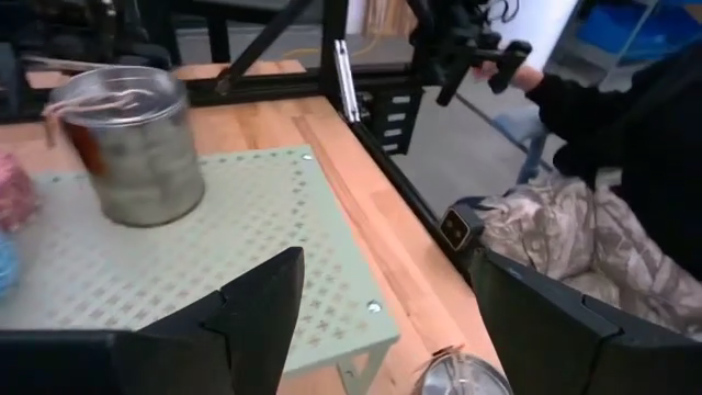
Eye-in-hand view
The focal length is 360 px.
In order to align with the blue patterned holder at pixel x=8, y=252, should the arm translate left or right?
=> left
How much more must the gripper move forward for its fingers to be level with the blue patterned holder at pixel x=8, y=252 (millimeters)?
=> 91
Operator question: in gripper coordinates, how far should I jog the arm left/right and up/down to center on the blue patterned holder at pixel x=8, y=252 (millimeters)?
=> left by 219, down by 47
